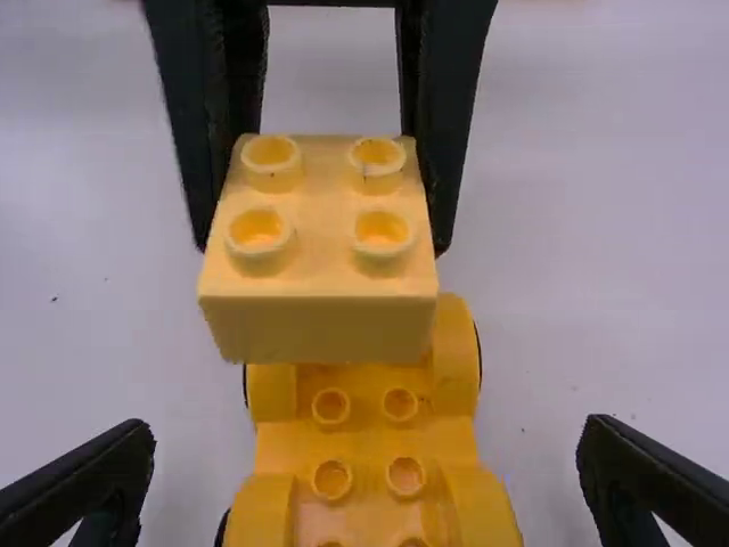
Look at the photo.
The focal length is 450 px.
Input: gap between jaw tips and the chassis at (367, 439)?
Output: Roughly 0.7 cm.
